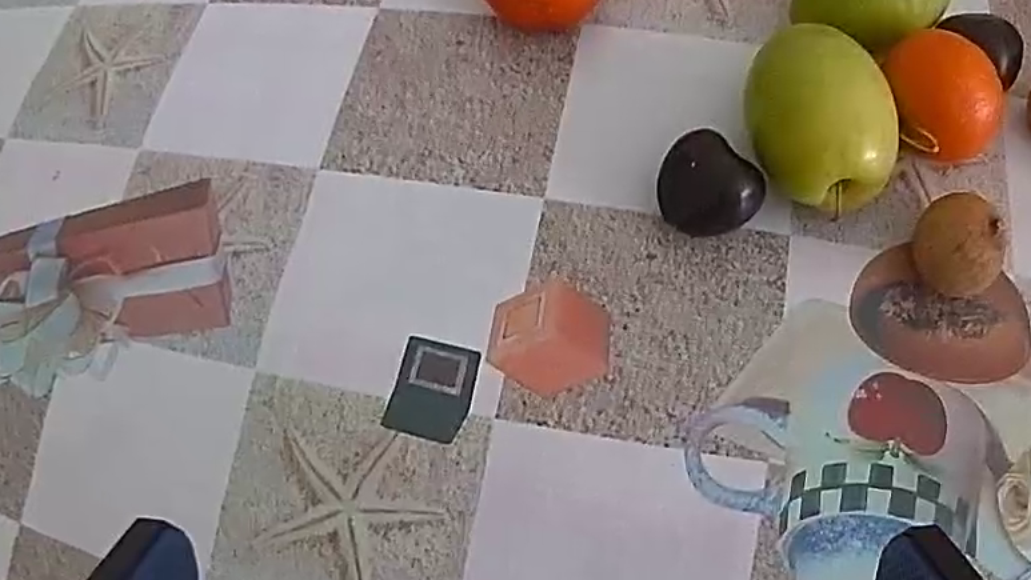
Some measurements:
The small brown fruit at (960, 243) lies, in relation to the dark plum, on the right side of it in the image.
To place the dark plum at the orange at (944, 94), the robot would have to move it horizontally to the right in the image.
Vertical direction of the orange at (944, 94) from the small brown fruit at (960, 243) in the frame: up
